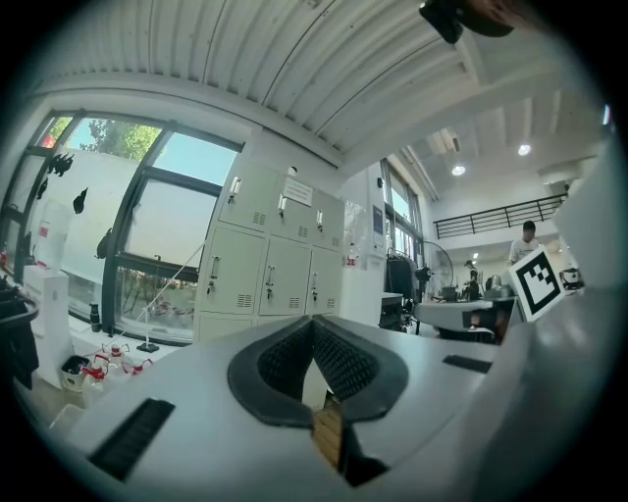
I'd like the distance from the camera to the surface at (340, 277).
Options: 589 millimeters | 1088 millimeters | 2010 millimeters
1088 millimeters
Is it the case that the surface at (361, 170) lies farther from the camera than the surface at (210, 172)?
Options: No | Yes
Yes
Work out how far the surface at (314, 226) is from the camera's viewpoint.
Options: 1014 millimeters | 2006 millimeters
1014 millimeters
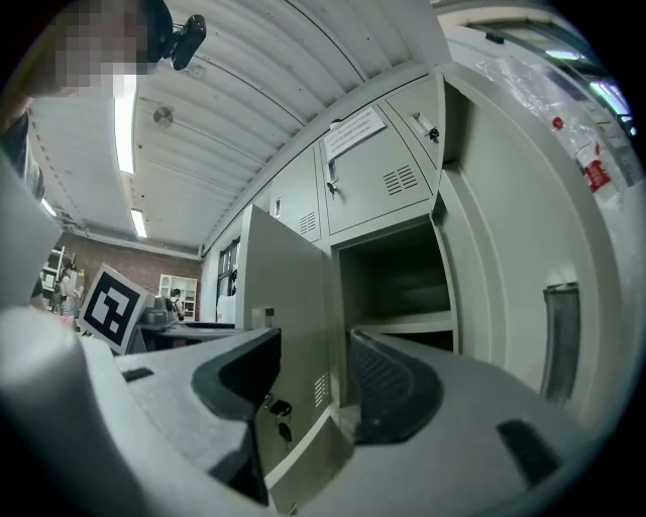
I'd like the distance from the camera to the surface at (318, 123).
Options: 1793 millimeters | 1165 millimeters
1165 millimeters
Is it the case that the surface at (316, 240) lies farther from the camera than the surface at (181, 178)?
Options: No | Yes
No
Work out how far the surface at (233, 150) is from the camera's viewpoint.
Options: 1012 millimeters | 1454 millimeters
1454 millimeters
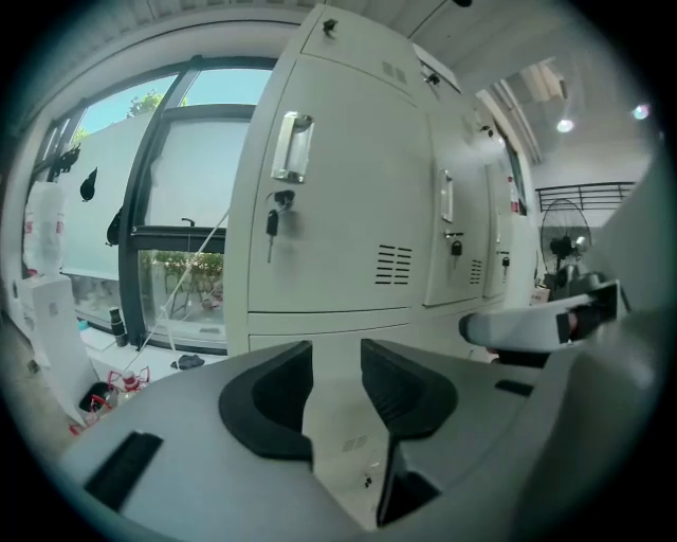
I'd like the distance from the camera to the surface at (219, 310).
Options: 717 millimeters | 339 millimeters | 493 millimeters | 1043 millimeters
1043 millimeters
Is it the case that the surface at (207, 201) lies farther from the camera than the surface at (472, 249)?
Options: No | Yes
Yes
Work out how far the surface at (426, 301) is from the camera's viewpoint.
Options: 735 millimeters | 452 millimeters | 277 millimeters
277 millimeters
